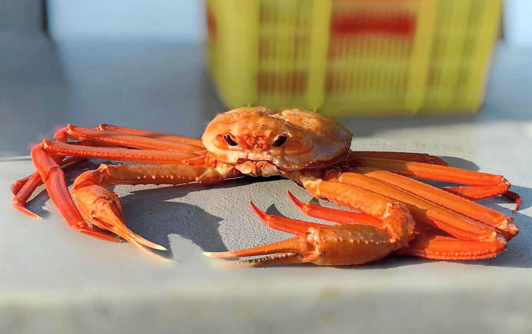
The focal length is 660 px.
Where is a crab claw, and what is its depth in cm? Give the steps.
Pixel: (321, 247)
Edges: (206, 255), (393, 242)
Size in pixels = √((393 - 206)² + (255 - 242)²) = 187 px
Physical size ≈ 12.2 cm
Distance from the camera = focal length × physical size / size in pixels = 660 × 12.2 / 187 = 43.1 cm
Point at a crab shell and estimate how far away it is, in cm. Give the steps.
Pixel: (264, 131)
Edges: (201, 138), (350, 142)
Size in pixels = √((350 - 201)² + (142 - 138)²) = 149 px
Physical size ≈ 11.4 cm
Distance from the camera = focal length × physical size / size in pixels = 660 × 11.4 / 149 = 50.5 cm
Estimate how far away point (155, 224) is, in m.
0.485
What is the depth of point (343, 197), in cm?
48.4
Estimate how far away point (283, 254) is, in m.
0.429
